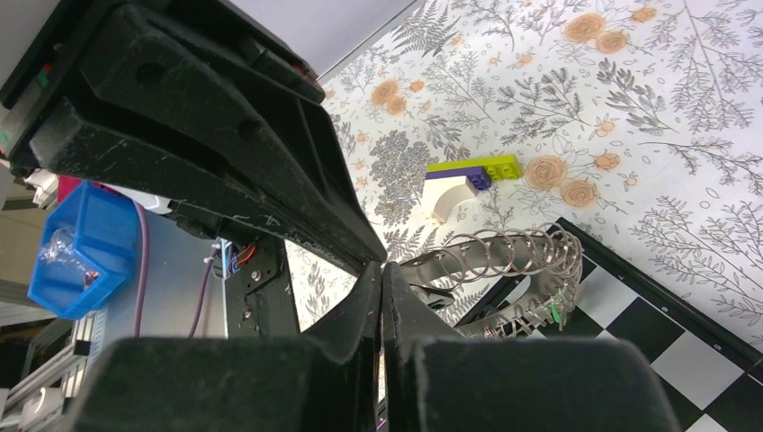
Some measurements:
measured fingertip distance to the chessboard located at 705,364: 9.8 inches
